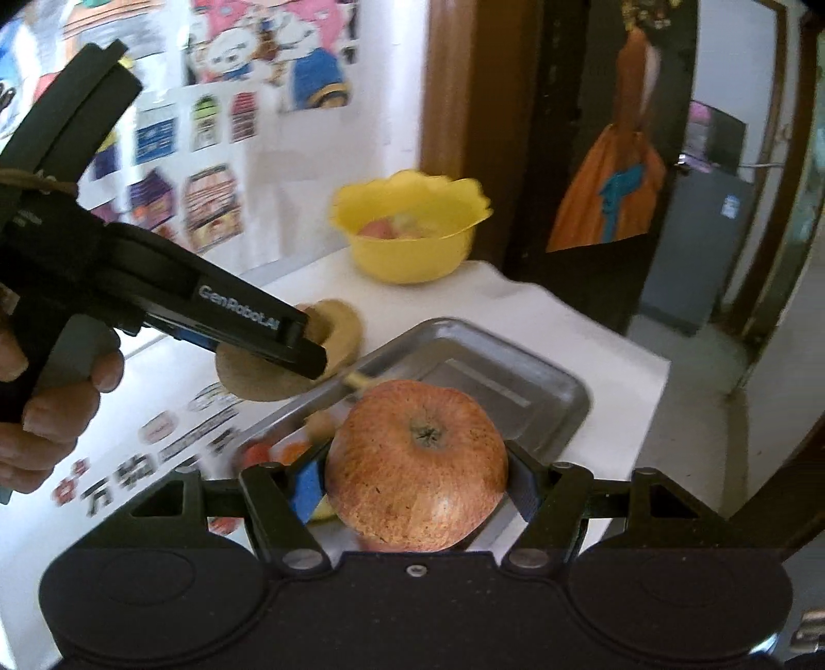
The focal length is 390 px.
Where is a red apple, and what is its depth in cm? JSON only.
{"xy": [416, 462], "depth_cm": 10.0}
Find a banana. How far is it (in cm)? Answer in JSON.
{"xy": [333, 327], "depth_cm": 38.2}
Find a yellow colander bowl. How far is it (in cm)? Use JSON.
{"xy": [448, 207], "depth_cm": 54.0}
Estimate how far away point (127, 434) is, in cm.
28.8
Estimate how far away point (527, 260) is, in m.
0.820
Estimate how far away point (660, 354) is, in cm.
144.8
